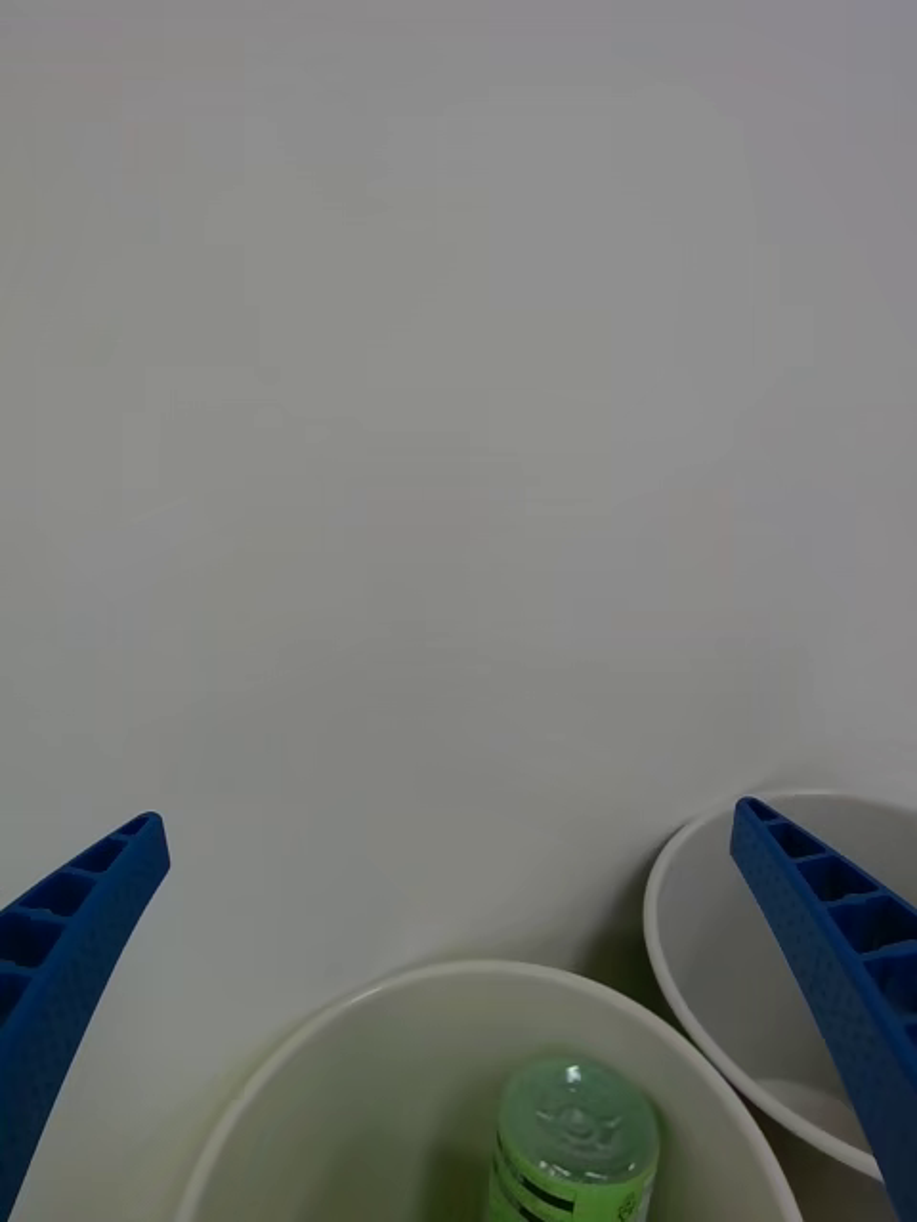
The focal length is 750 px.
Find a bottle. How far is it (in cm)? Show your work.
Position in the image: (558, 1138)
Edges: (497, 1137), (658, 1137)
Apparent size = 658 - 497 = 161 px
True size ≈ 6.3 cm
Depth = focal length · true size / apparent size = 750 · 6.3 / 161 = 29.3 cm
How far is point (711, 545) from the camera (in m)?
0.351
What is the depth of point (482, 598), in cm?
30.2
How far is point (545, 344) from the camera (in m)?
0.279
